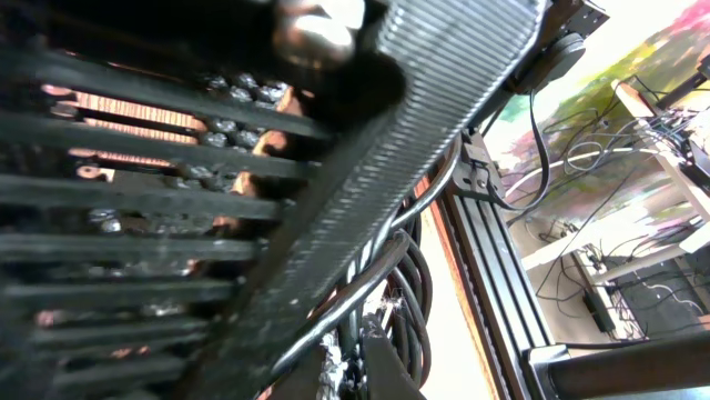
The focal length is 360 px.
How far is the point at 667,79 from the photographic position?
126.7 centimetres

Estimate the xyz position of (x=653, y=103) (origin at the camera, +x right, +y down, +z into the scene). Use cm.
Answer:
(106.7, -34.7, 127.8)

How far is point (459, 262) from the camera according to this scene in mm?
290

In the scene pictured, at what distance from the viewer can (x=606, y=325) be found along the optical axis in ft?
6.10

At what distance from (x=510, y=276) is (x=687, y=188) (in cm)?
103.4

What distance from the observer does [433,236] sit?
0.29m

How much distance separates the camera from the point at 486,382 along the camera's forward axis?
24.7cm

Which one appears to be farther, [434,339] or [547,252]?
[547,252]

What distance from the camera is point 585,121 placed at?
131.9 cm

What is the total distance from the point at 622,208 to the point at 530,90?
143.7 centimetres

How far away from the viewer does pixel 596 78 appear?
121.3 centimetres

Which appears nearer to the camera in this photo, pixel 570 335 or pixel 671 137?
pixel 671 137

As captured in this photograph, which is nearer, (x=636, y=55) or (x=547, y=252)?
(x=636, y=55)

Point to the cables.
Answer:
(402, 272)

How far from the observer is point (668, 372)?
0.655 feet

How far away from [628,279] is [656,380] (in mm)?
2466

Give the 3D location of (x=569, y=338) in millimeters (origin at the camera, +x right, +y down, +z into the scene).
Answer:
(1015, 653, 1698)

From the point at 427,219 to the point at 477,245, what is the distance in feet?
0.15
